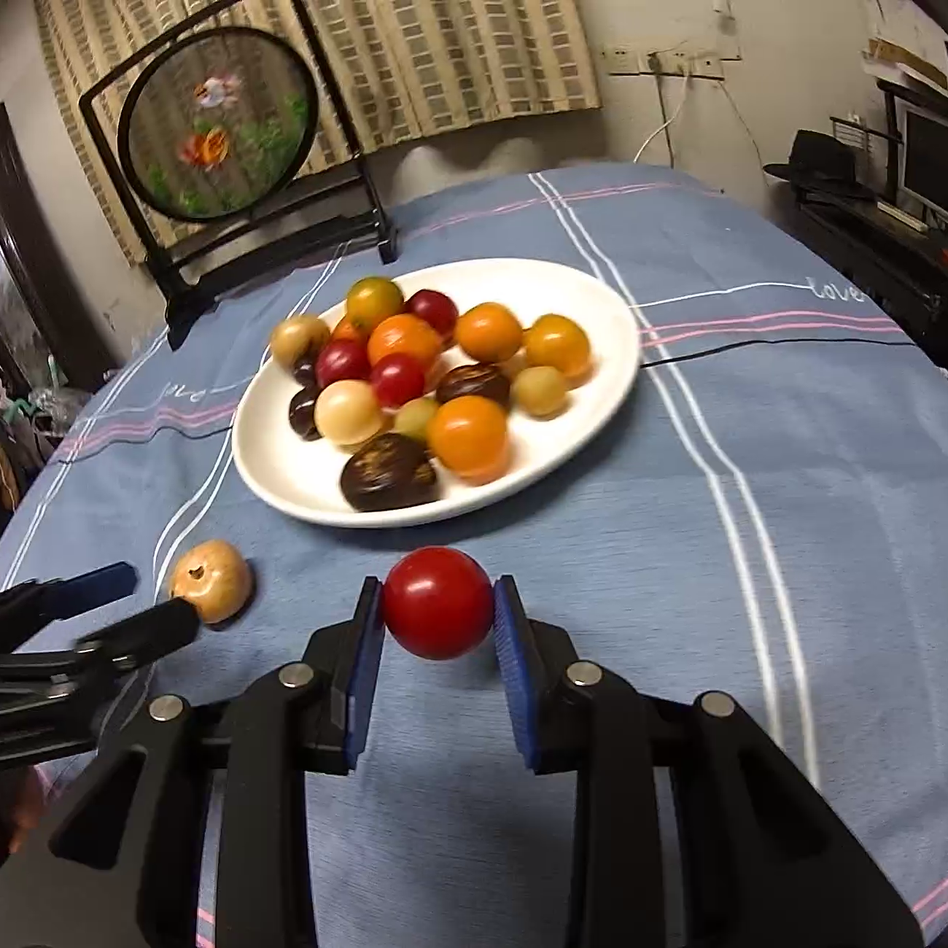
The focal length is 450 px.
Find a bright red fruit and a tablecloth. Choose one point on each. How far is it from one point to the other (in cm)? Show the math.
Bright red fruit: pixel (437, 602), depth ≈ 11.2 cm
Tablecloth: pixel (813, 511), depth ≈ 14.6 cm
Gap across the image ≈ 16.4 cm
Depth gap = 14.6 − 11.2 = 3.4 cm
Total distance = √(gap across the image² + depth gap²) = √(16.4² + 3.4²) = 16.7 cm
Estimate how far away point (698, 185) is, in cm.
44.2
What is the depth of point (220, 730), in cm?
6.5
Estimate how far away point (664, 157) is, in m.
0.843
